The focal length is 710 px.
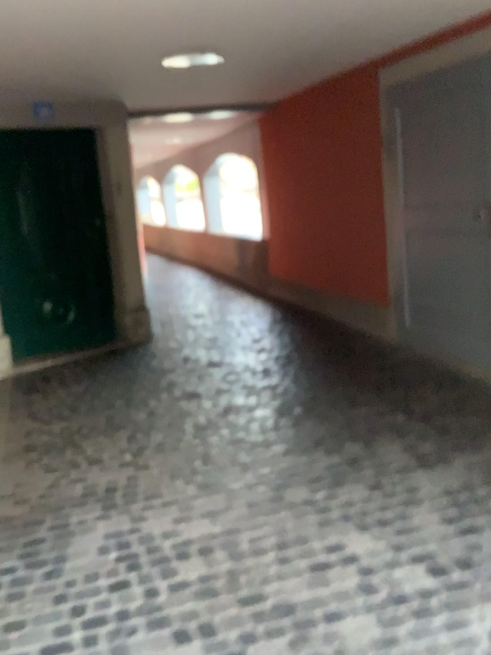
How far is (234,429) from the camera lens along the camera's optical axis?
3982 millimetres

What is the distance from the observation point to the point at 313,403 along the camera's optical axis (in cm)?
436

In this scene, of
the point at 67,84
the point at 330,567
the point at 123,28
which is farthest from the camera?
the point at 67,84

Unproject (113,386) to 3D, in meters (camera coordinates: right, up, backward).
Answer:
(-0.91, -0.41, -4.87)

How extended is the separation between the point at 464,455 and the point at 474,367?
3.90 feet

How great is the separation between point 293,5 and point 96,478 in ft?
7.85

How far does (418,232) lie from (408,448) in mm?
1855

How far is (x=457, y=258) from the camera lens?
14.7ft

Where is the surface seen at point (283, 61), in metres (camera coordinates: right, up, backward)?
(0.25, 1.72, -4.57)

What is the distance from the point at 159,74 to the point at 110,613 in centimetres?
345

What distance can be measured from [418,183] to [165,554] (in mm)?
3138

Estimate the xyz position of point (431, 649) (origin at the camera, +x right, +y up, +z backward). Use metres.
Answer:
(0.55, -0.95, -2.07)

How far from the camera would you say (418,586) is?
238 centimetres

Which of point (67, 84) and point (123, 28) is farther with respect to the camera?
point (67, 84)

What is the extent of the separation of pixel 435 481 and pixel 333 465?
0.49 m

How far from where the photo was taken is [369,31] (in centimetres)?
386

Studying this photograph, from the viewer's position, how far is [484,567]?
248 centimetres

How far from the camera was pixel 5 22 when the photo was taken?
310 centimetres

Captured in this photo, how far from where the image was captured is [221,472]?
11.2 feet

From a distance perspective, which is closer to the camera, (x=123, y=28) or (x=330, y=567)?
(x=330, y=567)

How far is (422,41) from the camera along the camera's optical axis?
13.9 feet

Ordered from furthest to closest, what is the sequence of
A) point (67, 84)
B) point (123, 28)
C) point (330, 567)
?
point (67, 84), point (123, 28), point (330, 567)
